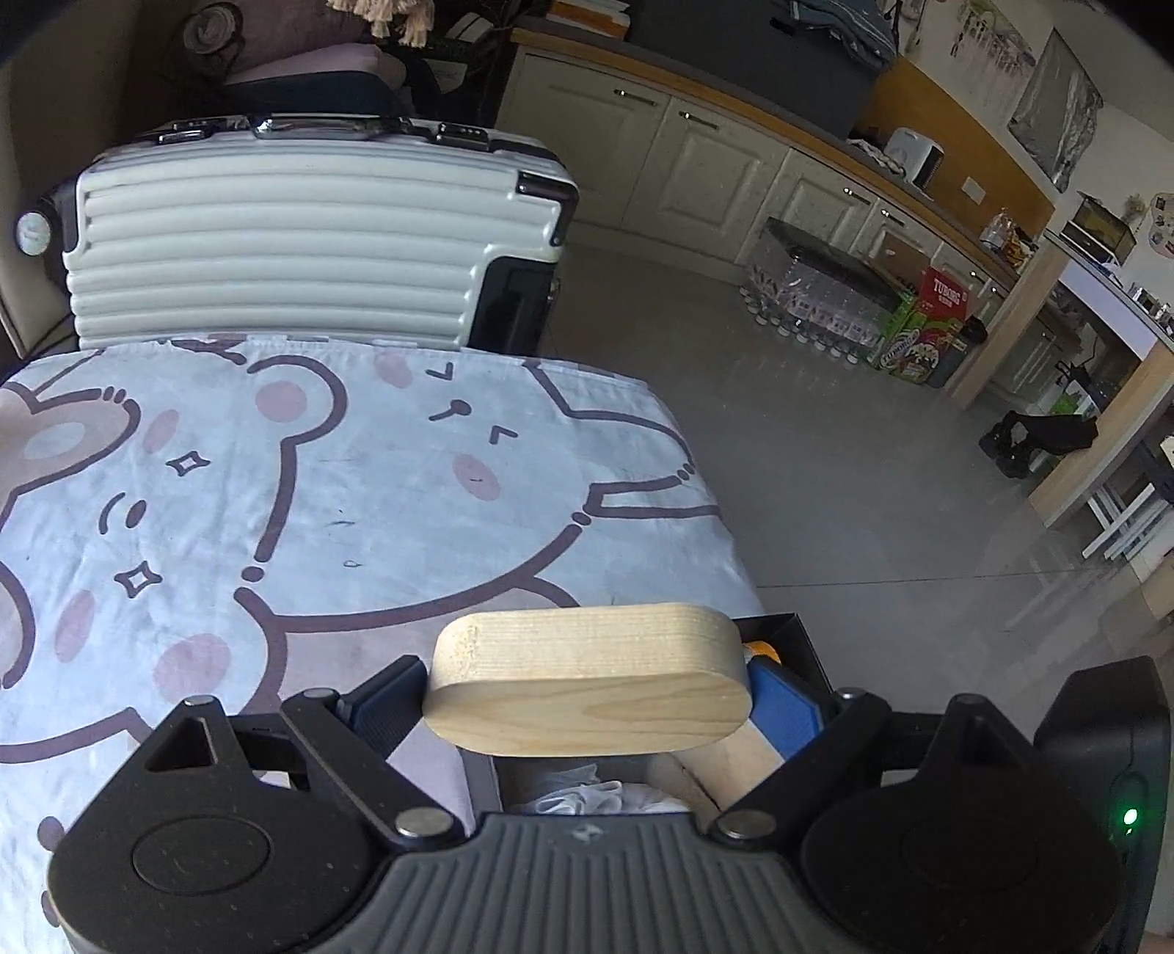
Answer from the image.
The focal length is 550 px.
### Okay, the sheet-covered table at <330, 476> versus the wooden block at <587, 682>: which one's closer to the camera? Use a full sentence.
Of the two, the sheet-covered table at <330, 476> and the wooden block at <587, 682>, the one nearest the camera is the wooden block.

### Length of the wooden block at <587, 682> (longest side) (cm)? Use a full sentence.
The physical length of the wooden block at <587, 682> comes to roughly 8.0 cm.

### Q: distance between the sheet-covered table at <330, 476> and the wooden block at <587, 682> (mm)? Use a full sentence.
The segment joining the sheet-covered table at <330, 476> and the wooden block at <587, 682> has a length of 298 mm.

